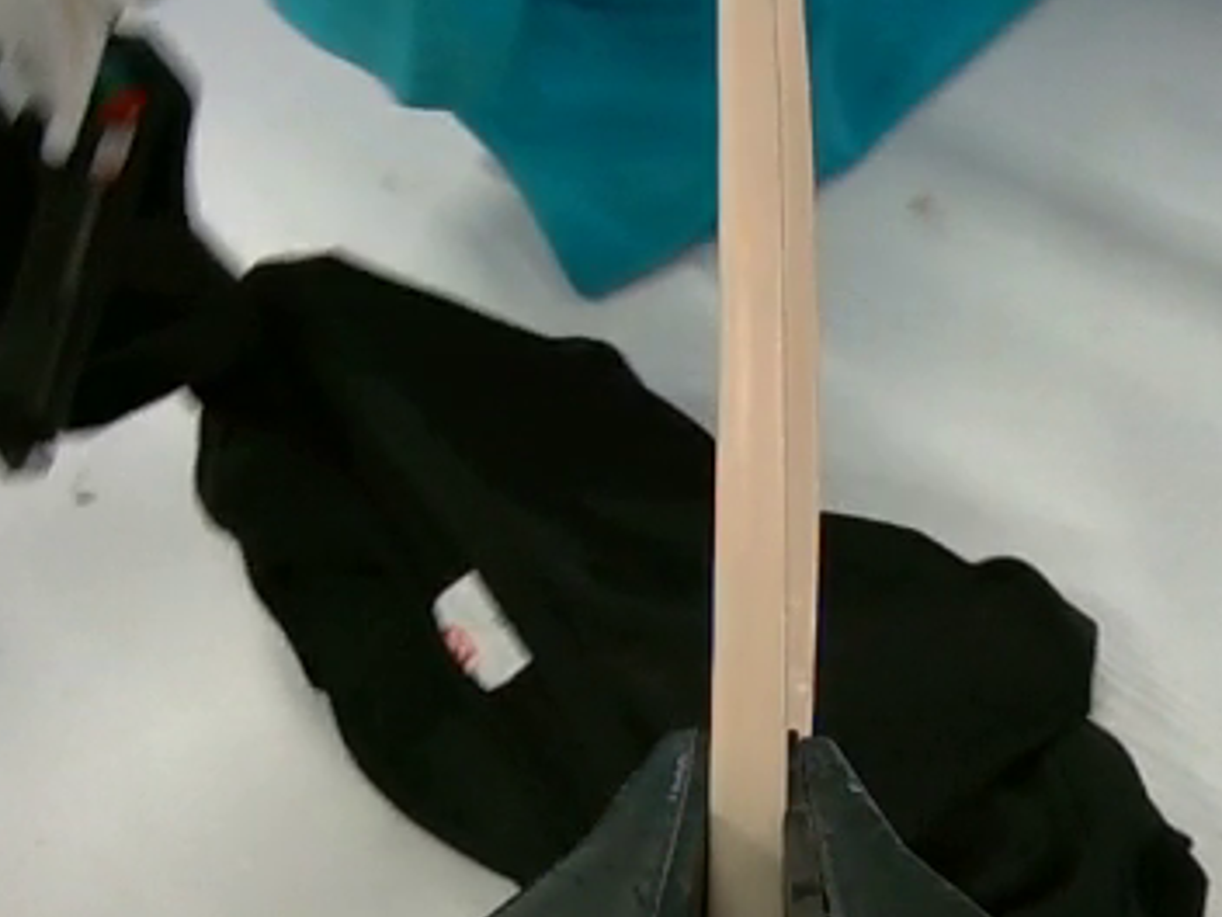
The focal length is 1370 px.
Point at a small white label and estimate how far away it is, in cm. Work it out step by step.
Position in the image: (484, 644)
Opposite edges: (448, 588), (508, 681)
Size in pixels = sqrt((508 - 448)**2 + (681 - 588)**2) = 111 px
Actual size ~ 3.5 cm
Distance from the camera = focal length * actual size / size in pixels = 1370 * 3.5 / 111 = 43.2 cm
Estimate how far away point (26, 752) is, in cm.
49.7
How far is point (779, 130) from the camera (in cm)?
14.5
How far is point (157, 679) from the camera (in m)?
0.503
